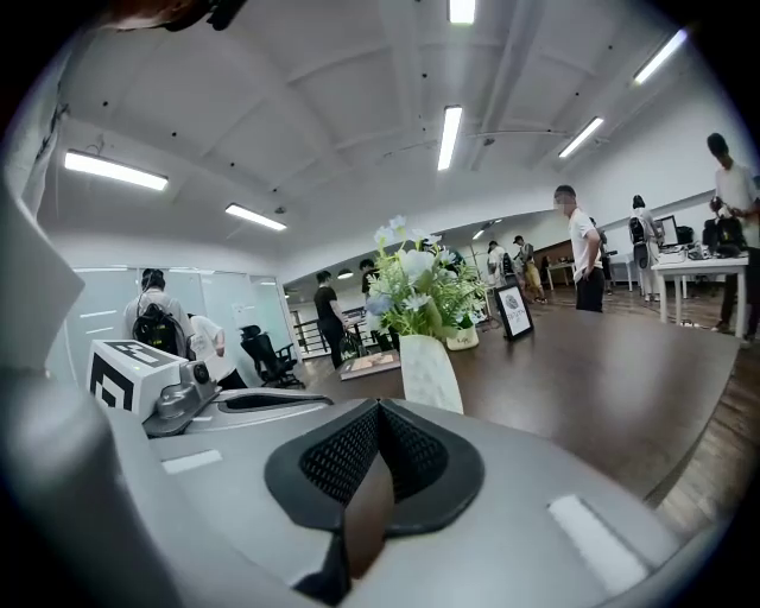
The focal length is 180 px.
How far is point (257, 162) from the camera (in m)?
2.06
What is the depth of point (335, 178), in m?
3.04
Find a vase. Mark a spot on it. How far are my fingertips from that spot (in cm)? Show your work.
Where the fingertips would meet: pixel (368, 392), depth ≈ 10.7 cm
Vase: pixel (430, 372), depth ≈ 19.4 cm
Ahead = object depth - fingertip depth = 19.4 - 10.7 = 8.7 cm
Right of the fingertips ≈ 6.5 cm
Down from the fingertips ≈ 2.0 cm
Distance = √(ahead² + right² + down²) = √(8.7² + 6.5² + 2.0²) = 11.0 cm
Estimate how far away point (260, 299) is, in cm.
357.8
